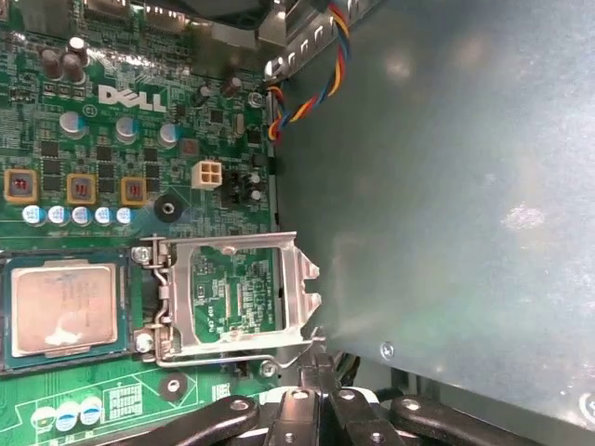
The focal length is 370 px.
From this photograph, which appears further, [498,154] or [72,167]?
[72,167]

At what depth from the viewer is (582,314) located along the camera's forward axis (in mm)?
79

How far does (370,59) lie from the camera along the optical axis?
0.445ft

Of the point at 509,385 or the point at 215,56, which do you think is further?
the point at 215,56

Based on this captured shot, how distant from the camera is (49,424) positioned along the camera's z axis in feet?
0.432

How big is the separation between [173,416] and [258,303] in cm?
6.0

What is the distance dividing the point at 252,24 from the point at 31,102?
0.289ft

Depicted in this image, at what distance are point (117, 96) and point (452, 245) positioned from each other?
0.465 feet

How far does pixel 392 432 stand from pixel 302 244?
0.326 ft

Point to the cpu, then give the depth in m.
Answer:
[65,311], 0.131 m

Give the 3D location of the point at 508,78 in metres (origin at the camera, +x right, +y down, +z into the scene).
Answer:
(0.053, -0.038, 0.092)

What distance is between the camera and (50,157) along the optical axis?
138 millimetres

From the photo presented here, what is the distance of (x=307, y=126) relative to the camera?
0.173 m

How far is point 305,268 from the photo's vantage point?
0.159 metres

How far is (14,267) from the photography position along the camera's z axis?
0.414 feet

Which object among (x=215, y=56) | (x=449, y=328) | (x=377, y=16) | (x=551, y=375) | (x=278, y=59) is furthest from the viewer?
(x=278, y=59)

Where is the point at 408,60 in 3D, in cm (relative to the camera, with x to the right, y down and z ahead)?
(3.7, -5.5, 12.0)

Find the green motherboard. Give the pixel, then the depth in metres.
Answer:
(112,139), 0.150 metres

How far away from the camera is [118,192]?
0.148m
